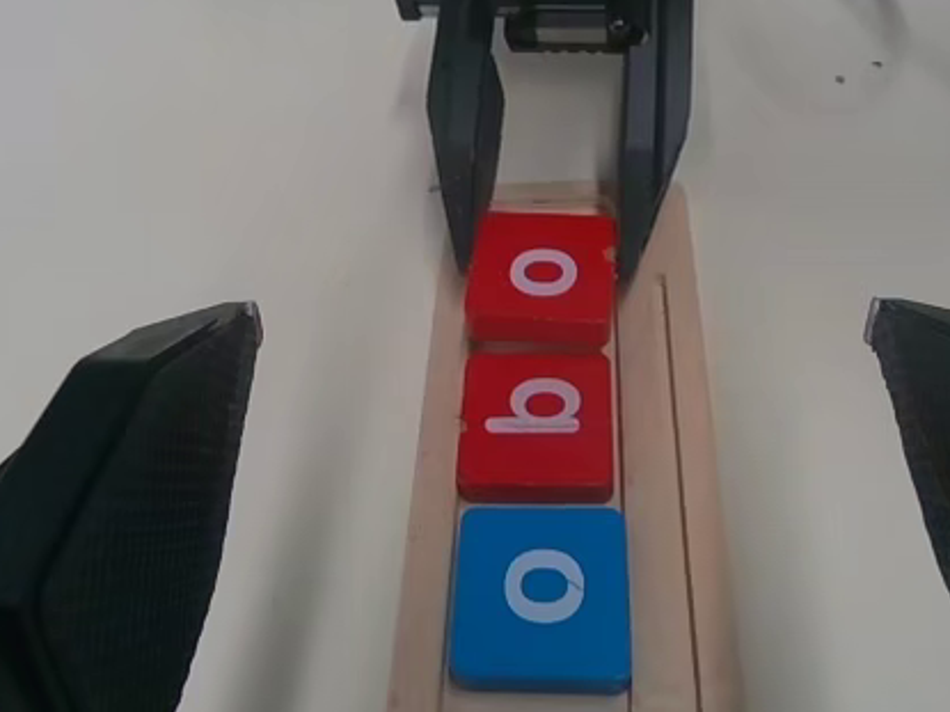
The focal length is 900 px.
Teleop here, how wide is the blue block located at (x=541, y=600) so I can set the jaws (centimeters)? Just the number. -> 3.0
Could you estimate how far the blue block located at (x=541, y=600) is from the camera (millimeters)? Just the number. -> 155
